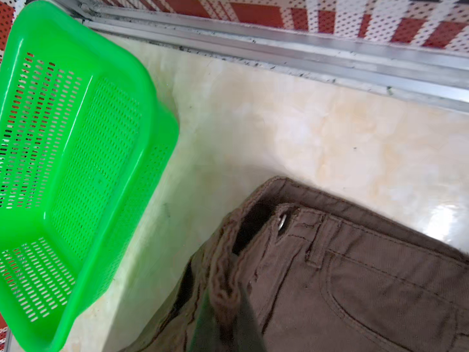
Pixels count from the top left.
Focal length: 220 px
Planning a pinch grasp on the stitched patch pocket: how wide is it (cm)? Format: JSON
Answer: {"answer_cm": 5.1}
